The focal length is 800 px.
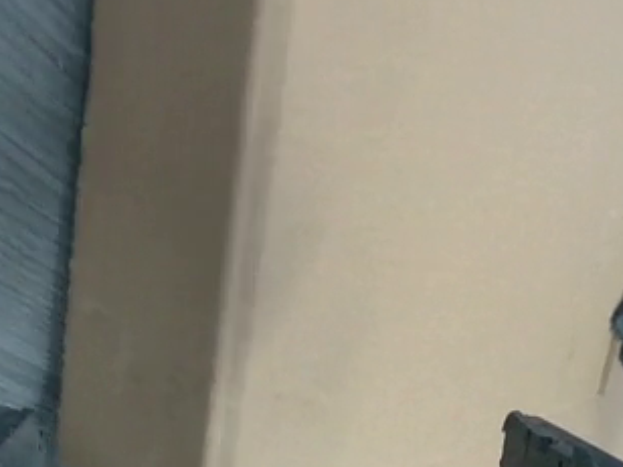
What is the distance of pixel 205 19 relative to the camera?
176mm

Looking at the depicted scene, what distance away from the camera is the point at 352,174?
19.7 centimetres

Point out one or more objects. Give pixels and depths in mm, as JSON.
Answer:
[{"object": "panel", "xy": [387, 203], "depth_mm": 209}]

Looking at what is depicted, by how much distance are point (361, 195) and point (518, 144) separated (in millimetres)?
81

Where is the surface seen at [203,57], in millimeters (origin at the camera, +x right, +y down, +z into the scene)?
(-24, -38, 177)

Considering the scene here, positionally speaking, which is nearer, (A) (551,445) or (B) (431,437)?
(A) (551,445)

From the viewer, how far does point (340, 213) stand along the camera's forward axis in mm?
195

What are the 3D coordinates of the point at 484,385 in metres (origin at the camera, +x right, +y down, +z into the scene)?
(0.061, 0.053, 0.276)

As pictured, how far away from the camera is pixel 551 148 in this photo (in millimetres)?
277

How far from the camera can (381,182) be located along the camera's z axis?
8.11 inches

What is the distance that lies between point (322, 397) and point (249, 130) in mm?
74

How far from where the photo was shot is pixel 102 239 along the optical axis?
197 millimetres

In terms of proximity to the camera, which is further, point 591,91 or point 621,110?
point 621,110

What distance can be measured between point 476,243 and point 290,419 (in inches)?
3.53

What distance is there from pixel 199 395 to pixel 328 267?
0.147 ft

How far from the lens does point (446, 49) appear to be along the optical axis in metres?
0.22

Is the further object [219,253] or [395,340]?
[395,340]

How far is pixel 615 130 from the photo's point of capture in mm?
316
